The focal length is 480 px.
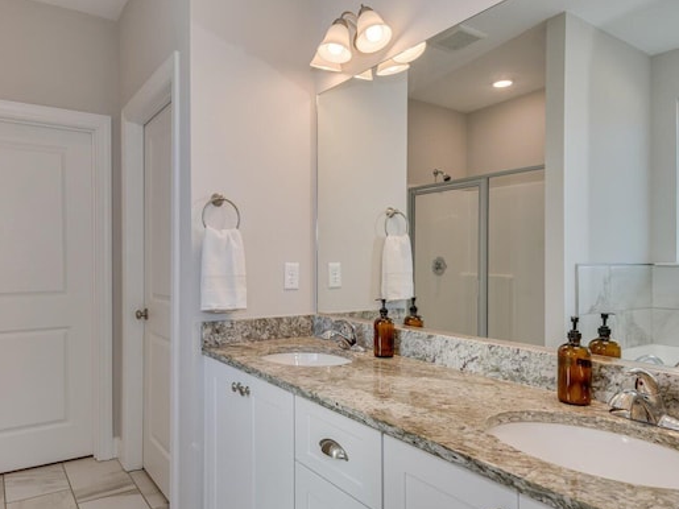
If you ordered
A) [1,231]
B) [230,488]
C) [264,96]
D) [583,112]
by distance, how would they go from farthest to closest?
[1,231] > [264,96] > [230,488] > [583,112]

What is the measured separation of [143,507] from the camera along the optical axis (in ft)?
7.34

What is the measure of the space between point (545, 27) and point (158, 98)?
1.67 m

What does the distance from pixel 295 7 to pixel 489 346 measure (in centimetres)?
169

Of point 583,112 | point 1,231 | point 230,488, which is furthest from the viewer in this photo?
point 1,231

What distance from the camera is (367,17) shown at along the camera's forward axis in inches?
71.4

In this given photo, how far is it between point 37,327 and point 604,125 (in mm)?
2845

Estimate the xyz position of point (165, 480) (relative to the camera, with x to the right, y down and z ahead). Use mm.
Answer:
(-869, 1128, 2338)

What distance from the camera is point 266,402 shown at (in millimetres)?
1454

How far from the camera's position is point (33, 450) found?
8.58 feet

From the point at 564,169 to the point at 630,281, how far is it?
0.34 metres

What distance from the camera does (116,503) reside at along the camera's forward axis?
2260mm

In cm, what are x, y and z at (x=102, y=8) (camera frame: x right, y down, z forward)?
(-136, -141, 267)

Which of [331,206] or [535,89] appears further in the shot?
[331,206]

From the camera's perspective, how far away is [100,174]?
9.07ft

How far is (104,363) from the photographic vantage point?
2.76m

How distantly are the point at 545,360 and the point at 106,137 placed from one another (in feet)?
8.58

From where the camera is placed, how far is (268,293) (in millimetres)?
2050

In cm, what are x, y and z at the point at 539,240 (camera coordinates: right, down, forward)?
(57, -4, 140)

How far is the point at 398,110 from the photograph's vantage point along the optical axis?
1.87 m

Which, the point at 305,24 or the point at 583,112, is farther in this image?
the point at 305,24

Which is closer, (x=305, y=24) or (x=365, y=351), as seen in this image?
(x=365, y=351)

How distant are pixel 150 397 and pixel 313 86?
1.84 metres
